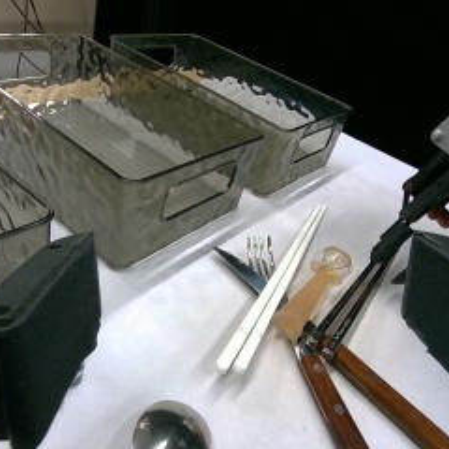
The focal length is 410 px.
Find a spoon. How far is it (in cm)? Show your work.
Location: (173, 427)
Opposite edges: (137, 424), (204, 424)
Size in pixels = 204 - 137 = 67 px
Actual size: about 3.5 cm
Distance = focal length * actual size / size in pixels = 410 * 3.5 / 67 = 21.4 cm
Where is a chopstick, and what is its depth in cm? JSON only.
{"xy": [244, 341], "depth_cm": 24.3}
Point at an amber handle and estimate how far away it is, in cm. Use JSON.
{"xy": [313, 363], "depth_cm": 25.2}
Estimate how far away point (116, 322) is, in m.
0.252
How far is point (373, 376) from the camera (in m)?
0.251
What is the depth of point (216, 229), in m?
0.352
